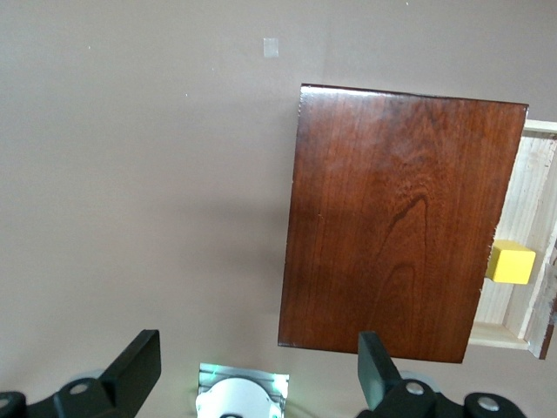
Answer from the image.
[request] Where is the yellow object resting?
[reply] Inside the pale wooden drawer
[request] Please tell me the depth of pixel column 320, row 34 as seen from the camera. Report lengths in mm. A rough figure will do. Format: JSON
[reply] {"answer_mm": 555}
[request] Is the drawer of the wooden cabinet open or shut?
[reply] The drawer is open.
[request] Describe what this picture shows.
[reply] A robot's black gripper fingers are seen from above near a glossy reddish-brown wooden cabinet with a pulled-out drawer holding a yellow block, beside a white rounded object on a plain beige surface.
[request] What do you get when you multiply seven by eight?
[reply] Seven multiplied by eight is fifty-six.
